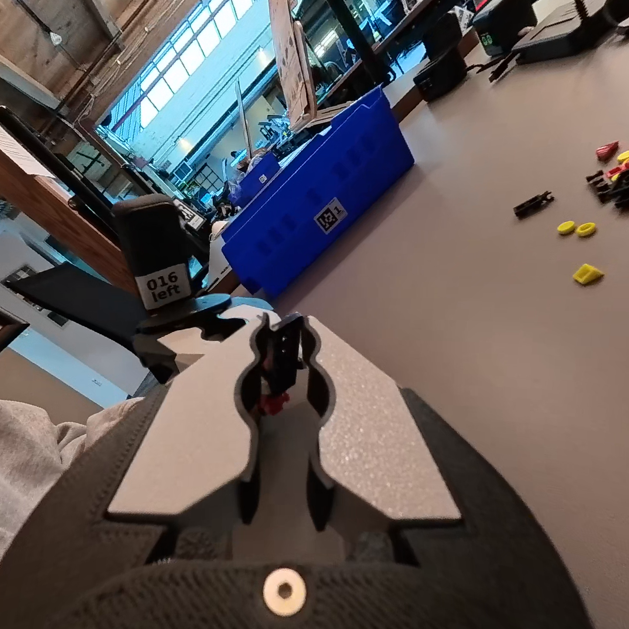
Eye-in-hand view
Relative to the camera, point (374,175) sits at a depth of 495 millimetres.
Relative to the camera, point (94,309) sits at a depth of 1080 millimetres.
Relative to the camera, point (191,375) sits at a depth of 94 millimetres.
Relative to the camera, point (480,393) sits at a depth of 177 millimetres.
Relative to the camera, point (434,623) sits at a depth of 44 millimetres.
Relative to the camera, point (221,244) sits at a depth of 1399 millimetres.
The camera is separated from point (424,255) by 314 millimetres.
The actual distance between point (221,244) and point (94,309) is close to 531 millimetres.
